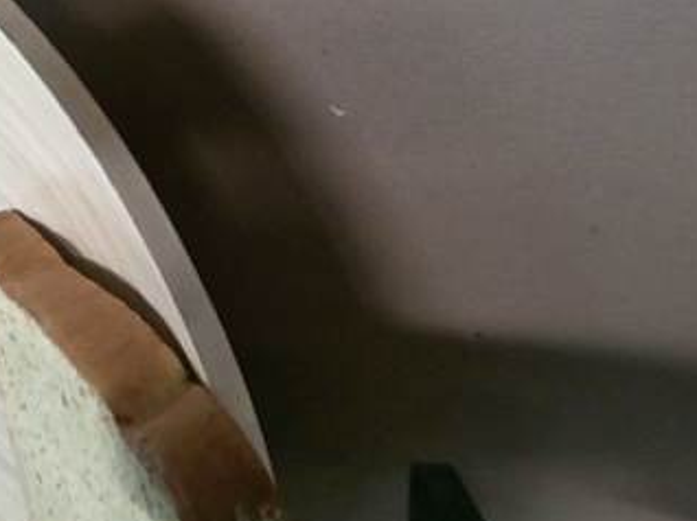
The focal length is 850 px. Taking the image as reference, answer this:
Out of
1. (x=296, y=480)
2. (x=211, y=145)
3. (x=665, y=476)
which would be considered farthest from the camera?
(x=296, y=480)

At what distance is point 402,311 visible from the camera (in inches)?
7.39

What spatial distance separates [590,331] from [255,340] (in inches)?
3.45

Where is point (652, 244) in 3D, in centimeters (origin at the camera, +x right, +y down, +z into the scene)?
(5.0, -0.3, 15.0)

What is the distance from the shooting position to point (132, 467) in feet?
0.52

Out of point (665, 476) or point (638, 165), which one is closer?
point (638, 165)

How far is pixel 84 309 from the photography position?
0.598 feet

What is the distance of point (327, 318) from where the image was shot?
201 millimetres

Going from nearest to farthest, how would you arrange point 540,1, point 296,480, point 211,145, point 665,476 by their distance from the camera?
point 540,1 → point 665,476 → point 211,145 → point 296,480

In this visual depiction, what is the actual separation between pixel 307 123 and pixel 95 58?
6.9 cm

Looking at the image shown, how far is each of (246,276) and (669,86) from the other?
4.32 inches

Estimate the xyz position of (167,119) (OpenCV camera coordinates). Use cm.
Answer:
(-4.5, -3.5, 20.6)

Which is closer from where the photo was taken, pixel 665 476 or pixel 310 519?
pixel 665 476

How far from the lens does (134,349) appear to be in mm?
171

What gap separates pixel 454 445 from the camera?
0.19 meters

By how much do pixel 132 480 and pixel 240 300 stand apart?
6.5cm

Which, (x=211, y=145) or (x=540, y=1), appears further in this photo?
(x=211, y=145)

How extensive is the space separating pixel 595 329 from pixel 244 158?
84 mm

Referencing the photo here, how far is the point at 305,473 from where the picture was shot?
0.23 metres

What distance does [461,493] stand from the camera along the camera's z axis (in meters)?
0.14

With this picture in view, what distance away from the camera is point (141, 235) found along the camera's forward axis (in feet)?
0.52

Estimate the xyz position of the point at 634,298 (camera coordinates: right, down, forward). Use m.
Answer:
(0.049, 0.006, 0.156)

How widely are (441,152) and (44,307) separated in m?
0.09
